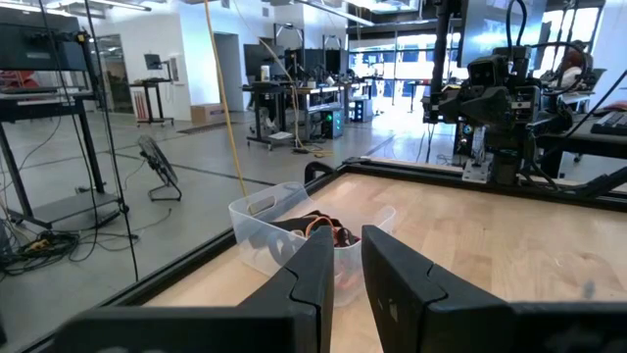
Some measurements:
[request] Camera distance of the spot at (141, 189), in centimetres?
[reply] 309.1 centimetres from the camera.
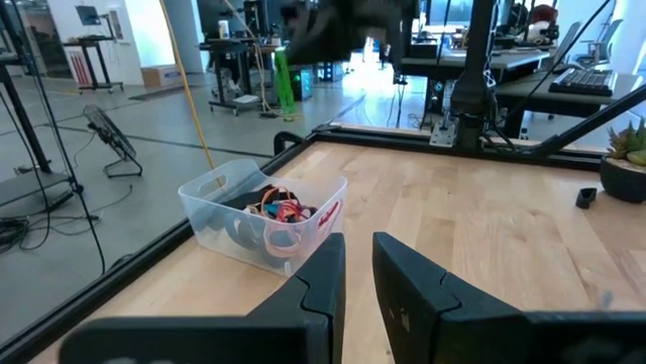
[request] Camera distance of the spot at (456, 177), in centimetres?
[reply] 62.5 centimetres from the camera.
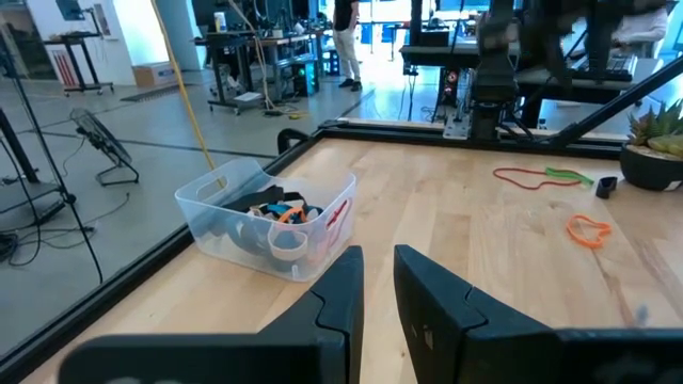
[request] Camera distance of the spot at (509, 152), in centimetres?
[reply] 69.8 centimetres from the camera.
